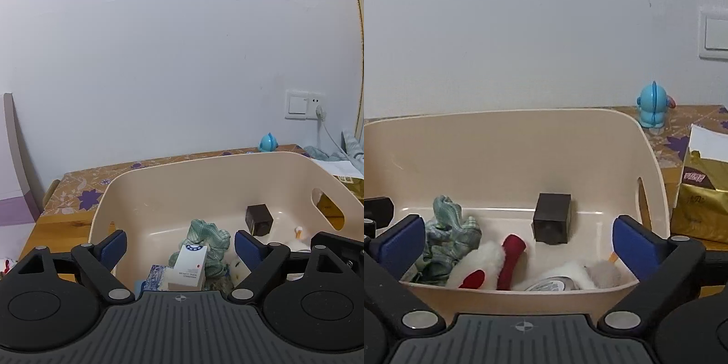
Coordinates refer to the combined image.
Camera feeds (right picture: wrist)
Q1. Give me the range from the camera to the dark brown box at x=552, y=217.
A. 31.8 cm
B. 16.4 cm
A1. A

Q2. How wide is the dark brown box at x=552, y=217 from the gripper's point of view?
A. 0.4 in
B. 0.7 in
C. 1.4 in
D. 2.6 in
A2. C

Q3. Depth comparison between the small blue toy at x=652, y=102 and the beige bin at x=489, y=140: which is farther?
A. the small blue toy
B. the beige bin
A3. A

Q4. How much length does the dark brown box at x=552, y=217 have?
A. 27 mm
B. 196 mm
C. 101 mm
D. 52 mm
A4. D

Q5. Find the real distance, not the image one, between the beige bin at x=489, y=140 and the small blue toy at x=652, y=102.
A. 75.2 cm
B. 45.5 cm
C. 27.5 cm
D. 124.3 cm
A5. C

